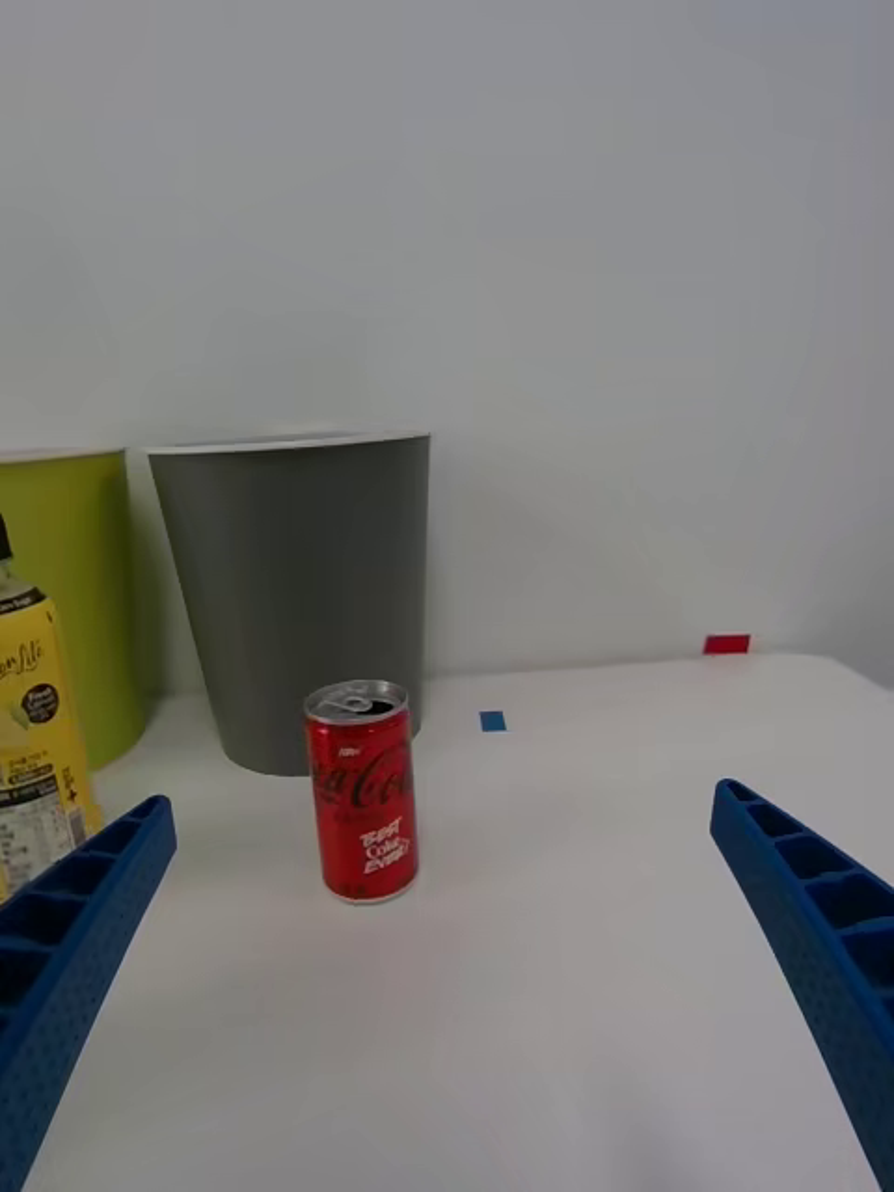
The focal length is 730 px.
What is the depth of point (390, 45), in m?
0.542
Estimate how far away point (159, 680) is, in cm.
66.5
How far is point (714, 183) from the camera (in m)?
0.589
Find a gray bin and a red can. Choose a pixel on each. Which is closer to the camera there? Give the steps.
Gray bin: pixel (295, 596), depth: about 47.3 cm
Red can: pixel (362, 790), depth: about 35.7 cm
Compare the depths: 35.7 < 47.3
Closer: red can
